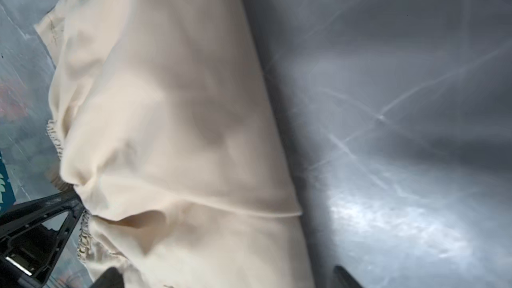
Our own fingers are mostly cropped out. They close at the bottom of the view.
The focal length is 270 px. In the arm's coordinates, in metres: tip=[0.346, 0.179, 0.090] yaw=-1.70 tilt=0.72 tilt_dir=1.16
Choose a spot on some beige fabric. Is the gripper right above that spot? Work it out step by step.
Beige fabric: at (163, 129)
Where the gripper would land: (282, 215)
Error right in the picture ≈ -0.053 m
Error up in the picture ≈ 0.036 m
Picture right, in the arm's axes = (cos(yaw), sin(yaw)) = (cos(-1.70), sin(-1.70)) = (-0.129, -0.992)
Picture up, in the arm's axes = (-sin(yaw), cos(yaw)) = (0.992, -0.129)
Move = error right × picture right + error up × picture up = -0.053 × (-0.129, -0.992) + 0.036 × (0.992, -0.129) = (0.043, 0.048) m
Target = tip + move = (0.346, 0.179) + (0.043, 0.048) = (0.389, 0.227) m
Length of the move = √(0.043² + 0.048²) = 0.064 m
Lined up (within 0.02 m)? 0.064 ≥ 0.02, so no
